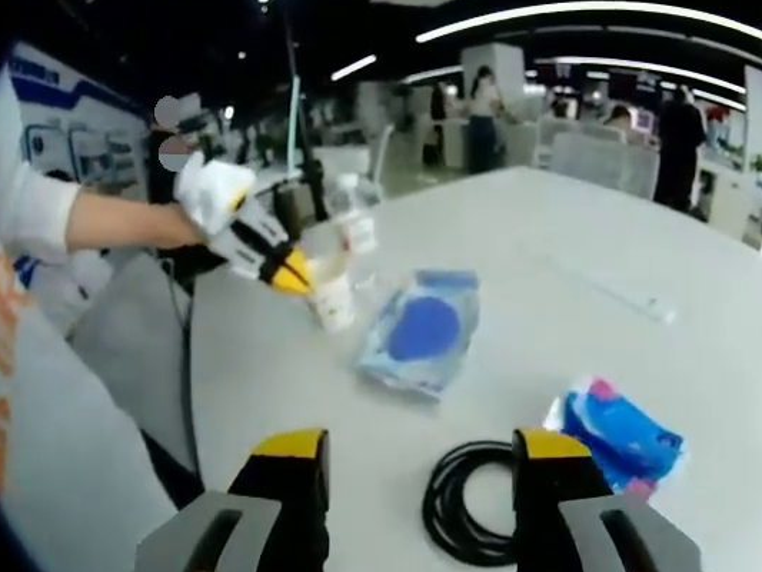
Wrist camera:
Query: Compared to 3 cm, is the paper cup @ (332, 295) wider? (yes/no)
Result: yes
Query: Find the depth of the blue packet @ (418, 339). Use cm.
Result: 35.4 cm
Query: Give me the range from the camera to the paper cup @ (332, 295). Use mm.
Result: 358 mm
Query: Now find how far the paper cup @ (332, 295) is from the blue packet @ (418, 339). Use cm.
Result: 11.6 cm
